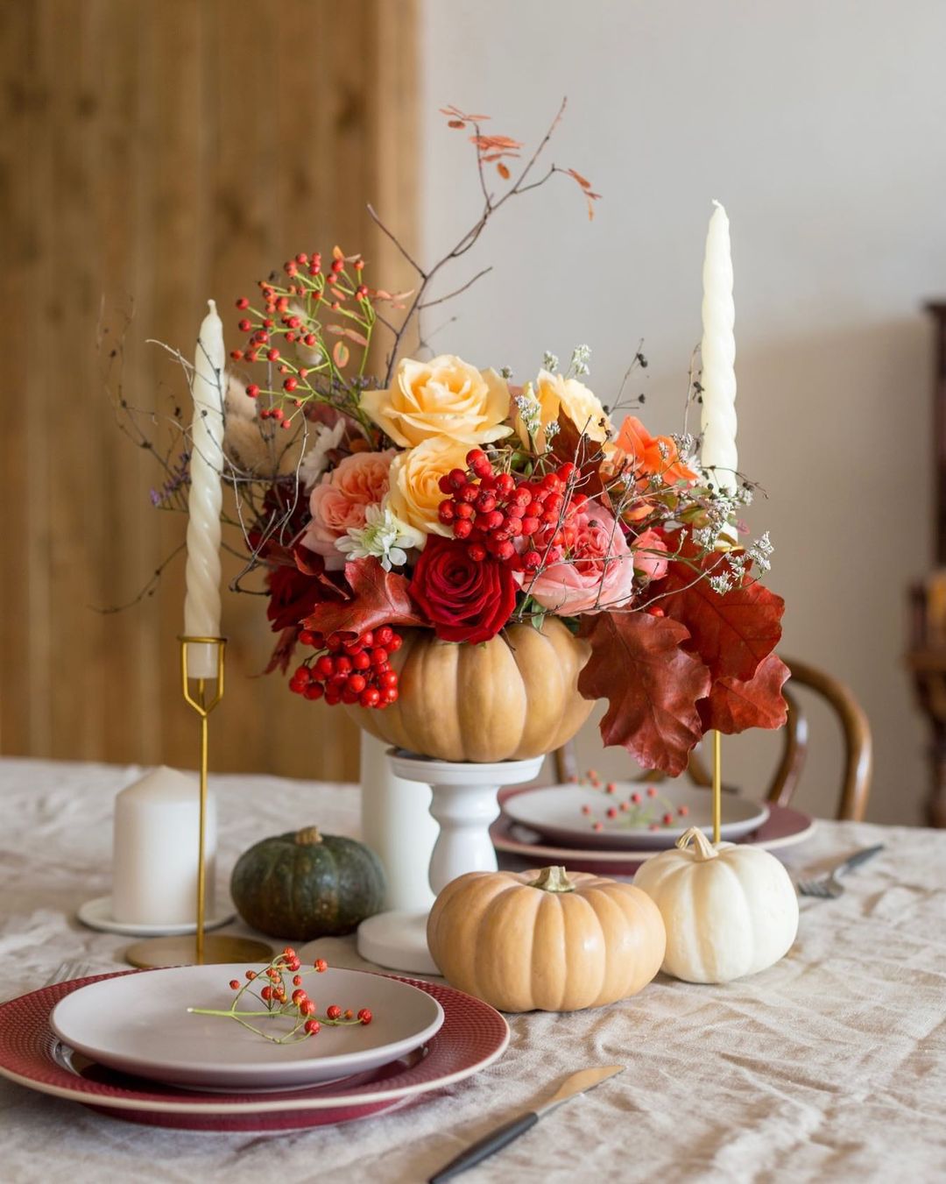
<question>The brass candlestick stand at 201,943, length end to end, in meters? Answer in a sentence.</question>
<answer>The length of the brass candlestick stand at 201,943 is about 0.2 m.</answer>
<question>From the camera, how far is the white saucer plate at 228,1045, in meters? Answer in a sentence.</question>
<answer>In camera coordinates, the white saucer plate at 228,1045 has a depth of 1.1 m.</answer>
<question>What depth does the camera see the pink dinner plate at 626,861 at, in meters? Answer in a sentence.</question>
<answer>The pink dinner plate at 626,861 lies at roughly 1.5 m from the camera.</answer>
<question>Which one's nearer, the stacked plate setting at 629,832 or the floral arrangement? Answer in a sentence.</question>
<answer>Of the floral arrangement and the stacked plate setting at 629,832, the one nearer the lens is the floral arrangement.</answer>
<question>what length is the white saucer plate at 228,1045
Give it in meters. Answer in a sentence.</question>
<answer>The length of the white saucer plate at 228,1045 is about 0.2 m.</answer>
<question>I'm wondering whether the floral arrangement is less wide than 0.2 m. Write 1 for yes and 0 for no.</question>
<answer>0</answer>
